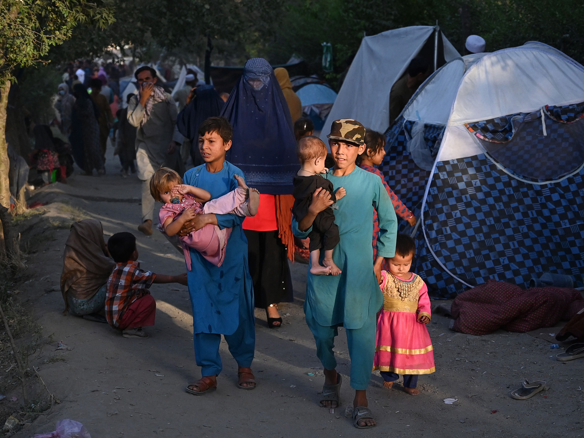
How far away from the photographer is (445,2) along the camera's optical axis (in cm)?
1139

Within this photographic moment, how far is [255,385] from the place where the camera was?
381 cm

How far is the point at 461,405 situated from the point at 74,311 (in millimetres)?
2819

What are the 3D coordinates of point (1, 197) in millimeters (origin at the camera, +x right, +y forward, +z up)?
(-2846, 6352, 208)

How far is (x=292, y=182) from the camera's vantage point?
4832 mm

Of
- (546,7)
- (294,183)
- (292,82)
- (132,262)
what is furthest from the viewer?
(292,82)

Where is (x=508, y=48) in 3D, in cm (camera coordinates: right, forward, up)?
(198, 598, 155)

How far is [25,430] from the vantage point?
3.23 m

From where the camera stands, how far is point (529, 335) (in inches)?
182

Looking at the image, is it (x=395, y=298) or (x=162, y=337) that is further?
(x=162, y=337)

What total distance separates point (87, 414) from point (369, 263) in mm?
1610

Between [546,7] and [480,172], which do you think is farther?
[546,7]

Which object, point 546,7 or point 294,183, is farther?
point 546,7

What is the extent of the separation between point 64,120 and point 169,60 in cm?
2077

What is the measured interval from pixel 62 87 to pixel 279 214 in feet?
39.8

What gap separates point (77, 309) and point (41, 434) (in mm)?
1860

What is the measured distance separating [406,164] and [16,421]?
431 cm

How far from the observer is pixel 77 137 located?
12.4 m

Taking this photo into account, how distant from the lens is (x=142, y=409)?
345 centimetres

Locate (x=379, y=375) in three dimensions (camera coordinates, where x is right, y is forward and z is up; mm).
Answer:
(544, 4073, -975)

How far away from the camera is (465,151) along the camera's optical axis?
5769 mm

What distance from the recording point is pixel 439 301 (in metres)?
5.44

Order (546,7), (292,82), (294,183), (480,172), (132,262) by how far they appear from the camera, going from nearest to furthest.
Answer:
(294,183) < (132,262) < (480,172) < (546,7) < (292,82)
